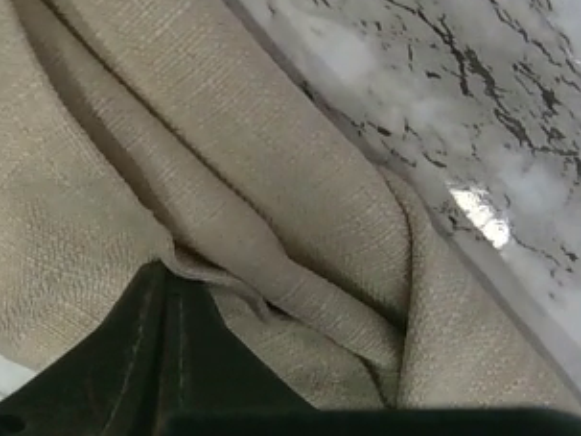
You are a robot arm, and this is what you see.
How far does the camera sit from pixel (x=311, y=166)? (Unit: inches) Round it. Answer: 5 in.
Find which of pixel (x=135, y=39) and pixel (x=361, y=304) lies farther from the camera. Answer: Pixel (x=361, y=304).
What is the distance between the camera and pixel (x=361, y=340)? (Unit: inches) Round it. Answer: 6 in.
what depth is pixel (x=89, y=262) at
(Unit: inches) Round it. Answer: 6 in.
